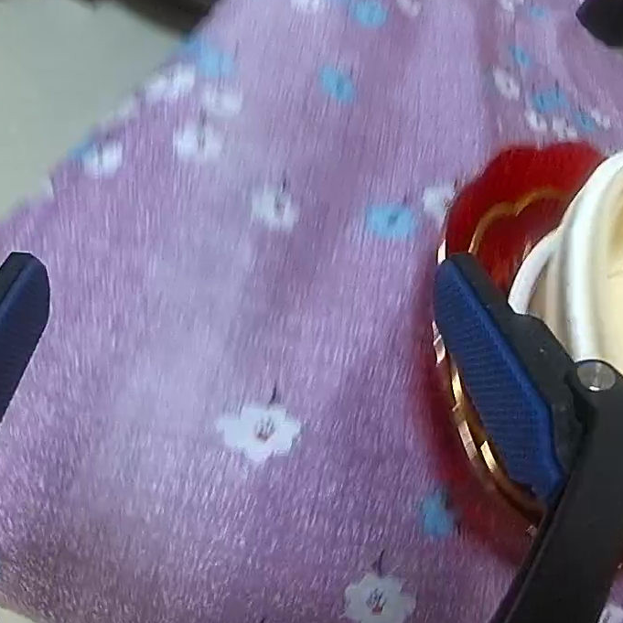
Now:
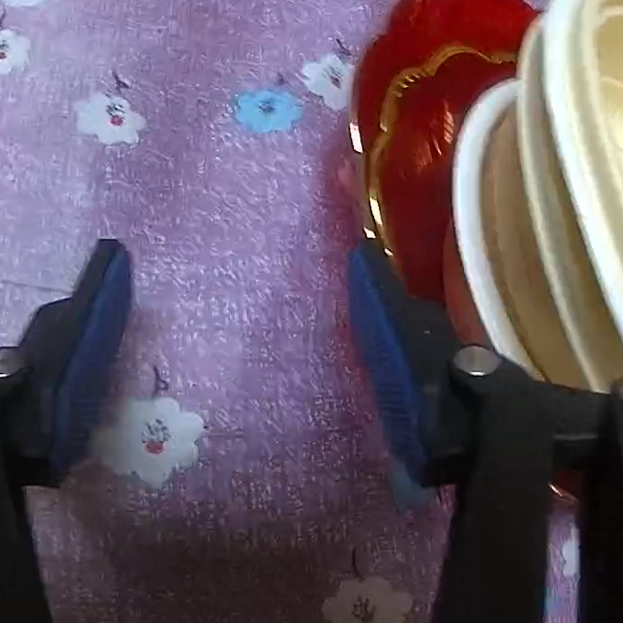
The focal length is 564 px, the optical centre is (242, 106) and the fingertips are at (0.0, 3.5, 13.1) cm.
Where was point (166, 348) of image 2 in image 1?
[286, 372]
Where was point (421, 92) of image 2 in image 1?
[506, 225]
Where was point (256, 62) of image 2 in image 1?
[389, 182]
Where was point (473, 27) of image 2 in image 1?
[559, 178]
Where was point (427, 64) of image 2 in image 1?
[517, 203]
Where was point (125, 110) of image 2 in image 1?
[287, 203]
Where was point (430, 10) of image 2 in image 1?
[523, 162]
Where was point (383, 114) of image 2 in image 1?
[473, 239]
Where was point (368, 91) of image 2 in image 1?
[462, 220]
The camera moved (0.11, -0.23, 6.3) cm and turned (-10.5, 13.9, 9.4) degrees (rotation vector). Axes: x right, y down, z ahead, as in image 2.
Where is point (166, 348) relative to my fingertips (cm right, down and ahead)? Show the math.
In image 1: (286, 372)
Lens distortion: too large to triangulate
Depth ≈ 13.3 cm
Right of the camera ≈ -1.9 cm
Down from the camera ≈ 6.1 cm
From the fingertips = (right, down, depth) - fingertips = (-1.9, 6.1, 13.3) - (0.0, 3.5, 13.1) = (-1.9, 2.6, 0.2) cm
If I closed now, would that point be between the fingertips? no
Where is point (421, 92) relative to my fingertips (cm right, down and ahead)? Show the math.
In image 1: (506, 225)
Lens distortion: too large to triangulate
Depth ≈ 17.3 cm
Right of the camera ≈ 5.7 cm
Down from the camera ≈ -0.4 cm
From the fingertips = (right, down, depth) - fingertips = (5.7, -0.4, 17.3) - (0.0, 3.5, 13.1) = (5.7, -3.9, 4.2) cm
If I closed now, would that point be between the fingertips? no
